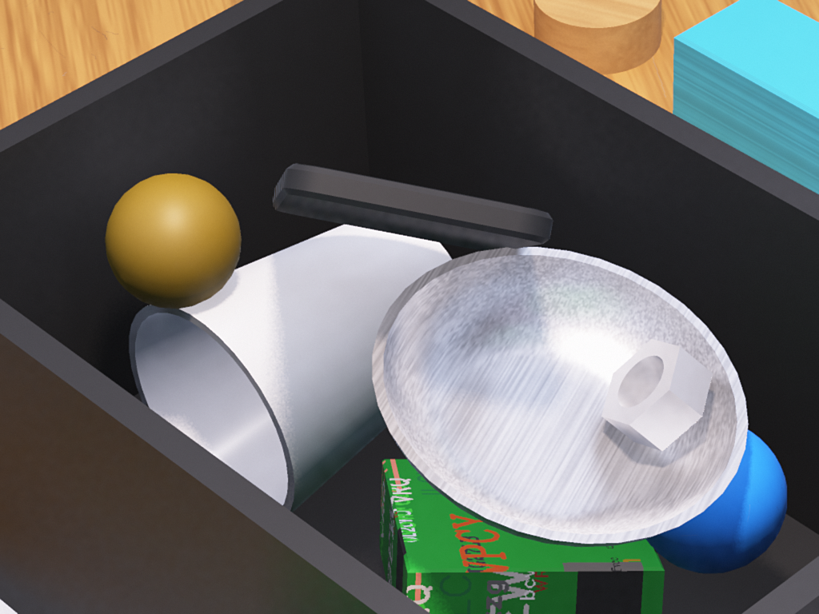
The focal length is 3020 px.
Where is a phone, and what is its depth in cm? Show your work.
Pixel: (409, 209)
Edge pixels: (277, 184), (548, 237)
Size in pixels = sqrt((548 - 277)^2 + (237 - 184)^2) = 276 px
Physical size ≈ 7.4 cm
Distance from the camera = focal length * physical size / size in pixels = 3020 * 7.4 / 276 = 81.0 cm
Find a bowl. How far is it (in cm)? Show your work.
Pixel: (535, 392)
Edge pixels: (380, 326), (737, 469)
Size in pixels = sqrt((737 - 380)^2 + (469 - 326)^2) = 385 px
Physical size ≈ 10.3 cm
Distance from the camera = focal length * physical size / size in pixels = 3020 * 10.3 / 385 = 80.8 cm
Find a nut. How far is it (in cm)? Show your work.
Pixel: (657, 394)
Edge pixels: (625, 434), (690, 355)
Size in pixels = sqrt((690 - 625)^2 + (434 - 355)^2) = 102 px
Physical size ≈ 2.8 cm
Distance from the camera = focal length * physical size / size in pixels = 3020 * 2.8 / 102 = 82.9 cm
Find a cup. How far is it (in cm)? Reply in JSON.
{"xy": [286, 352], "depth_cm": 88.7}
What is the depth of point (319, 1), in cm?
95.4
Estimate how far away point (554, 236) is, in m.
0.946
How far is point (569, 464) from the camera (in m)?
0.822
